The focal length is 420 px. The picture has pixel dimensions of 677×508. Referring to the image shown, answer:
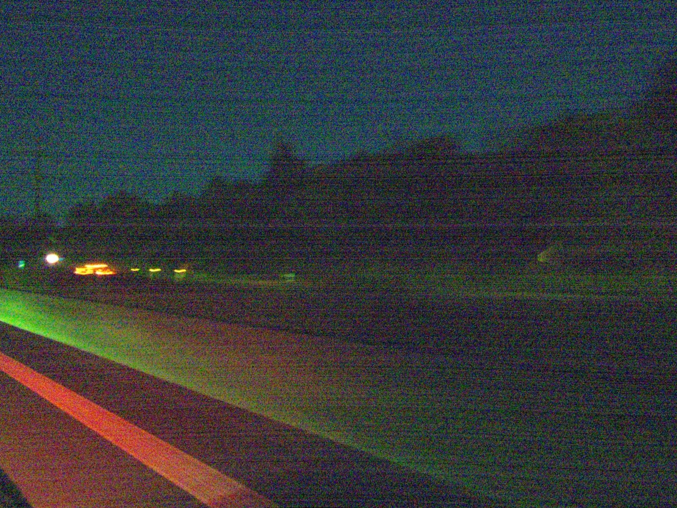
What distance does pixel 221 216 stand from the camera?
52144 millimetres

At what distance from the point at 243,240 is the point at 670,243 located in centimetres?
3255

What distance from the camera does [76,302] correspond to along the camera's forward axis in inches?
299

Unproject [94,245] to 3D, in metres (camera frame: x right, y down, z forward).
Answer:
(-39.12, -1.31, 65.83)

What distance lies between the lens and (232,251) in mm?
40695

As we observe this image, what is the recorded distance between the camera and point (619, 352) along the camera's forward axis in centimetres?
285

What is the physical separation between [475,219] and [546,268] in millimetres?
6956

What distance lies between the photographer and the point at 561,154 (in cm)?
2909

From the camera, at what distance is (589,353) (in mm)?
2786

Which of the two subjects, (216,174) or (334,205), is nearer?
(334,205)

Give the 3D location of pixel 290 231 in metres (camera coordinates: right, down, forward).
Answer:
(-4.80, -2.14, 41.16)

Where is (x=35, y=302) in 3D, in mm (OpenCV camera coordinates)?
(-6696, 1043, 9023)

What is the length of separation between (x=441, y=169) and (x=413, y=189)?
2924mm

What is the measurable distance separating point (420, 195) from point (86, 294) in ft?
95.8

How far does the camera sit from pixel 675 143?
20308 mm

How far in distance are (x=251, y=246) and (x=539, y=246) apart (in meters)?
26.2

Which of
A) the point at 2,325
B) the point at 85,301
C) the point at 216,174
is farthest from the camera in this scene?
the point at 216,174

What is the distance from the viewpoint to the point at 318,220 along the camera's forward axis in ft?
133

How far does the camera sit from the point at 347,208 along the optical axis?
34.7 meters

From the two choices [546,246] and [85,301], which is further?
[546,246]

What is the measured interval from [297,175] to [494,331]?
42935 mm

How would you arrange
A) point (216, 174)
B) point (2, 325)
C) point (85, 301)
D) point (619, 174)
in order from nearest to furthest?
point (85, 301) < point (2, 325) < point (619, 174) < point (216, 174)

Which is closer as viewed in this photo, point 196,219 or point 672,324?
point 672,324
